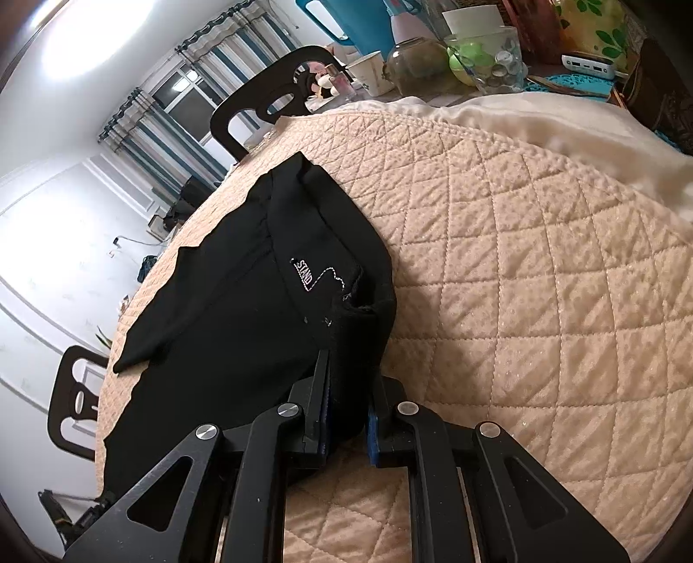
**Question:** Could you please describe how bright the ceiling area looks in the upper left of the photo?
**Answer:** It is very bright, with a glowing white patch of light that looks overexposed.

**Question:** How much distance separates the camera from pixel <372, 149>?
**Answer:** The depth is 24.4cm.

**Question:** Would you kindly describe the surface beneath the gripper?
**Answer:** It is a table covered with a peach-coloured, quilted cloth.

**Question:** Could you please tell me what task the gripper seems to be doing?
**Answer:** Handling or folding a black garment.

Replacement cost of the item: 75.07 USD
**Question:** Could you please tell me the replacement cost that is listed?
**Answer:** 75.07 USD

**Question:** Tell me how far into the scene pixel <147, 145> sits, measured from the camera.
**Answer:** Maybe 282.3cm.

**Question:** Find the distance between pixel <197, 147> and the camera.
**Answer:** That's 321.3cm.

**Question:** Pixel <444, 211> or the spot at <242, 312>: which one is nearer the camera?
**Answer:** Pixel <444, 211> is closer.

